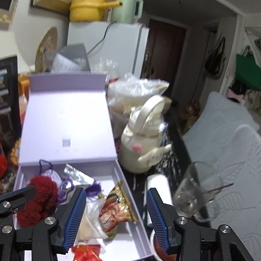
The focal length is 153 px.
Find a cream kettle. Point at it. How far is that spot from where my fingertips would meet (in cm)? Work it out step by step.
Where the fingertips would meet: pixel (117, 192), depth ≈ 12.9 cm
Cream kettle: pixel (141, 140), depth ≈ 29.3 cm
Forward = object depth - fingertip depth = 29.3 - 12.9 = 16.4 cm
Right of the fingertips ≈ 4.7 cm
Down from the fingertips ≈ -5.7 cm
Straight-line distance = √(forward² + right² + down²) = √(16.4² + 4.7² + (-5.7)²) = 18.0 cm
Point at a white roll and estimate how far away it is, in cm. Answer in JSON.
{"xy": [159, 182], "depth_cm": 30.7}
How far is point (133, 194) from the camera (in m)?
0.31
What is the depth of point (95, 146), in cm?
31.1
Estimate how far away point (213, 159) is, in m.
0.54
